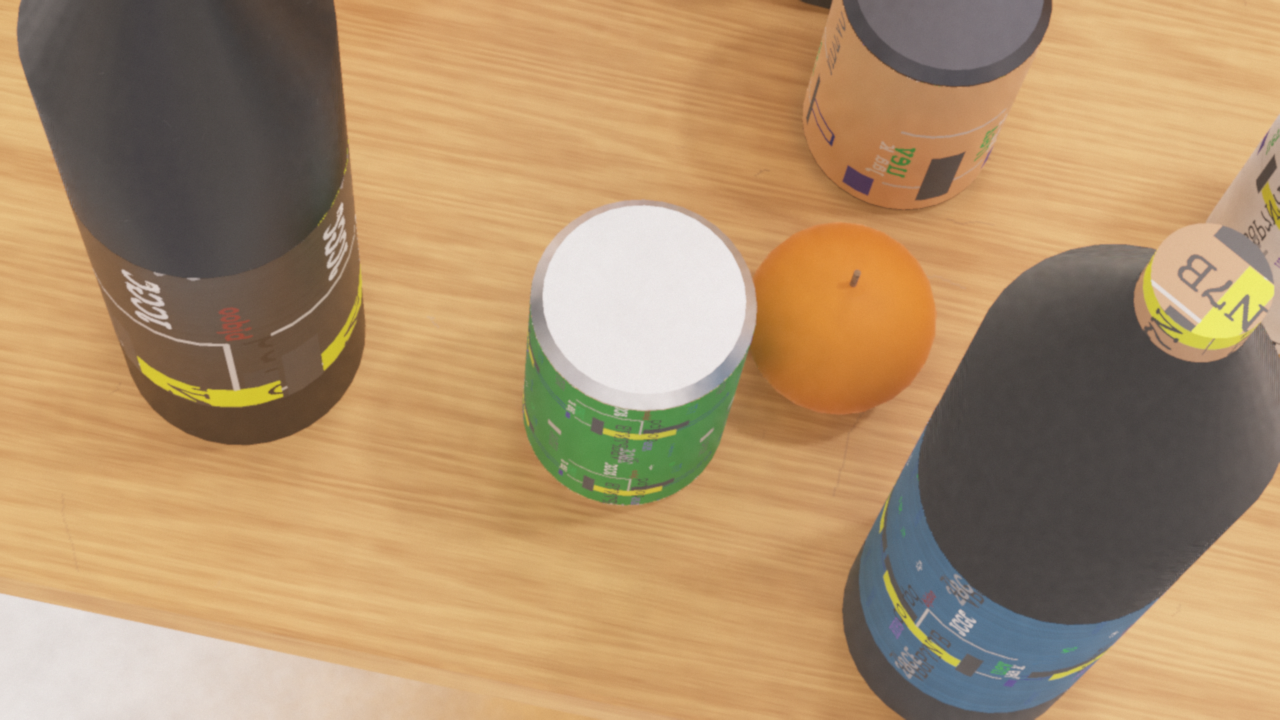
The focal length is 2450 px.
Length of the straight line joining the can seen at <634, 350> and the bottle seen at <1069, 474>? Answer: 19.2 centimetres.
Length of the straight line joining the spot at <347, 237> and the spot at <750, 361>? Answer: 18.4 centimetres.
Length of the straight line joining the spot at <1088, 210> and the spot at <624, 343>? Answer: 23.8 centimetres.
Length of the straight line joining the spot at <988, 289> and the spot at <300, 419>? Answer: 26.2 centimetres.
Let me know how far beyond the bottle seen at <1069, 474> the can seen at <634, 350> sits along the viewing direction. Answer: 15.2 centimetres.
How far does the spot at <665, 220> lie from the point of view of this shot? Answer: 80.5 centimetres.
Depth estimate for the spot at <624, 343>, please. Answer: 78.9 centimetres.
